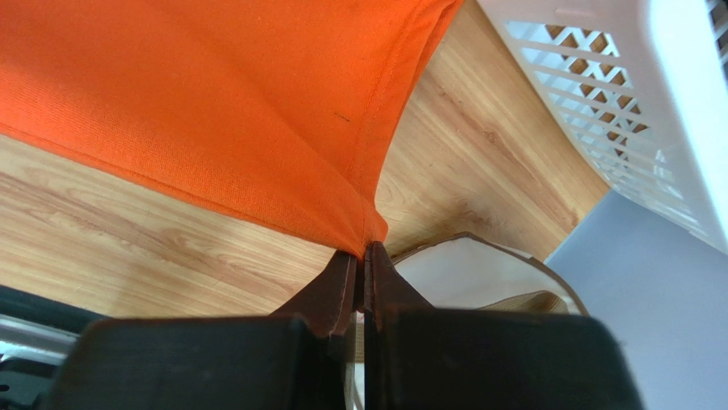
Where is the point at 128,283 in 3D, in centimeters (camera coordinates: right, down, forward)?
(-15.4, 5.3, 24.3)

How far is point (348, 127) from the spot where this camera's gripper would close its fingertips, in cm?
9.8

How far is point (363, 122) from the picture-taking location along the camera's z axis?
225 mm

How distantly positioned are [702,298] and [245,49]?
409 millimetres

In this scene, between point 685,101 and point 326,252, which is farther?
point 326,252

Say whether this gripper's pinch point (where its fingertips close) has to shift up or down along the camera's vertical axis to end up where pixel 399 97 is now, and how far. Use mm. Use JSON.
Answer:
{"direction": "up", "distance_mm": 82}

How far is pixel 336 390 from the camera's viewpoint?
2.41 inches

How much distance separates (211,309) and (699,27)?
0.29 metres

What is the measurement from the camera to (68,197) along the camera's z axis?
0.21 metres

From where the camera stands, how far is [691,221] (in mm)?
223

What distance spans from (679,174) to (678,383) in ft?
0.78

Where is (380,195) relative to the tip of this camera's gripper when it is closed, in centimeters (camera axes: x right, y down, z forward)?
(1.6, -2.3, 12.2)

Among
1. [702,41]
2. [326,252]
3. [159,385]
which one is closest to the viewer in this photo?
[159,385]

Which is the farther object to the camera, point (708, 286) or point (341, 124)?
point (708, 286)

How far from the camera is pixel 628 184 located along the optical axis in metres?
0.27

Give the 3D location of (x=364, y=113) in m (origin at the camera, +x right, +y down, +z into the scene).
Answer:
(0.003, -0.055, 0.225)

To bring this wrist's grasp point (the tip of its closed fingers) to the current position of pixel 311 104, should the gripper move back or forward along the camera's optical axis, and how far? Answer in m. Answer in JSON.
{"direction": "forward", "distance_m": 0.064}

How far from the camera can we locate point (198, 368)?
0.03 m

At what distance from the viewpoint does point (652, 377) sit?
0.31 meters

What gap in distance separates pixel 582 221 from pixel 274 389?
390 millimetres

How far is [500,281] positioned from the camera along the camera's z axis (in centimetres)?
25.5

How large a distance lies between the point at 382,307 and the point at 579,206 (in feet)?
1.08

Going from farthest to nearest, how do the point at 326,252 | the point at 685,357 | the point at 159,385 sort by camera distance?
the point at 685,357
the point at 326,252
the point at 159,385

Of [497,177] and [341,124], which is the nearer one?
[341,124]

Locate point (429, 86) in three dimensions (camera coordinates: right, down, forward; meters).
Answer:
(0.048, -0.079, 0.247)

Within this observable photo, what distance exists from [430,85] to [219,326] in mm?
239

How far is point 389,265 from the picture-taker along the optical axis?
0.11 meters
